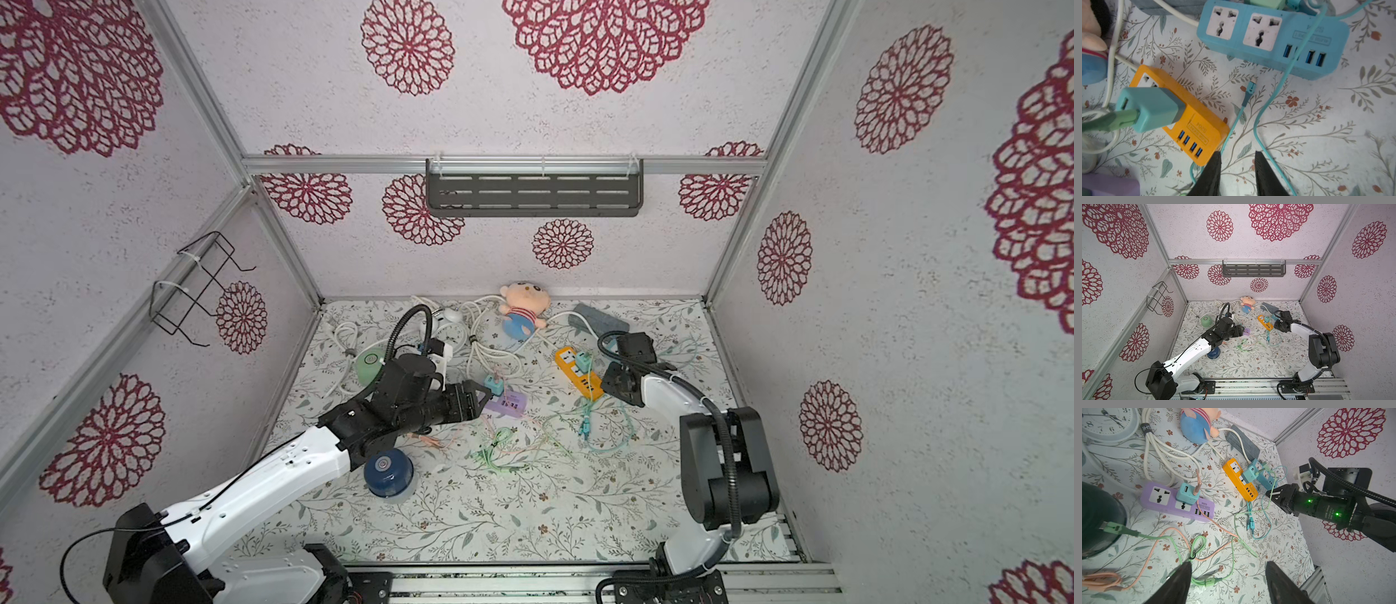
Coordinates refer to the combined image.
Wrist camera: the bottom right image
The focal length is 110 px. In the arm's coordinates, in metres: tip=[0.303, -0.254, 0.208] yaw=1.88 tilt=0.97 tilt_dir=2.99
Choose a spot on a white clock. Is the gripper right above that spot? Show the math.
White clock: pixel (1107, 421)
Spot straight below the gripper: (1184, 555)
Error right in the image ≈ -0.169 m
Error up in the image ≈ 0.213 m
Image right, in the arm's axes = (cos(yaw), sin(yaw)) = (cos(1.88), sin(1.88)) = (-0.304, 0.953)
Image up, in the arm's axes = (-sin(yaw), cos(yaw)) = (-0.953, -0.304)
Move = error right × image right + error up × image up = -0.169 × (-0.304, 0.953) + 0.213 × (-0.953, -0.304) = (-0.152, -0.226) m
Goal = tip + move = (0.303, -0.254) + (-0.152, -0.226) = (0.151, -0.480) m
Length of the move = √((-0.152)² + (-0.226)²) = 0.272 m
Lined up (within 0.02 m)? 0.272 ≥ 0.02, so no
